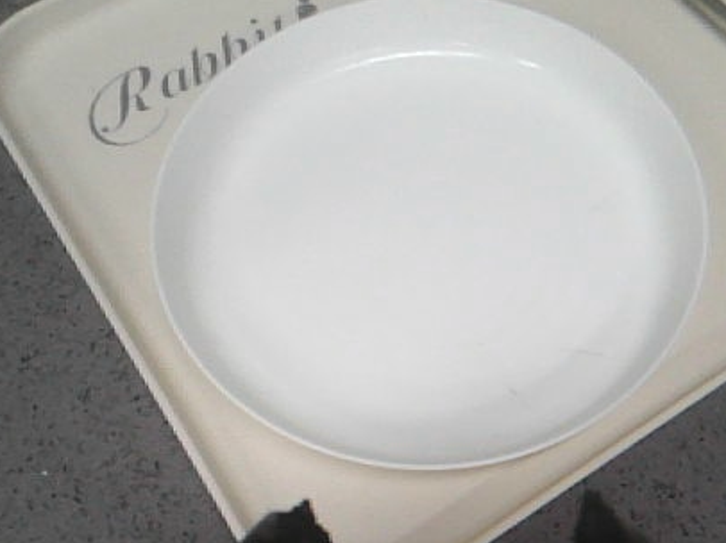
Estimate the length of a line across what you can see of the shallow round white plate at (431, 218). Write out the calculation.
True size ≈ 18.5 cm
Edges: (154, 232), (705, 232)
Apparent size = 705 − 154 = 551 px
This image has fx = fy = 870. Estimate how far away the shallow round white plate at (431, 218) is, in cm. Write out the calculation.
Distance = focal length × true size ÷ apparent size = 870 × 18.5 ÷ 551 = 29.2 cm
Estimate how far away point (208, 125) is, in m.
0.311
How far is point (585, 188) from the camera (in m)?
0.319
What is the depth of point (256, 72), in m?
0.320
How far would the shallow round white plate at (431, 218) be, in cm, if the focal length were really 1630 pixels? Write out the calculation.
Distance = focal length × true size ÷ apparent size = 1630 × 18.5 ÷ 551 = 54.7 cm
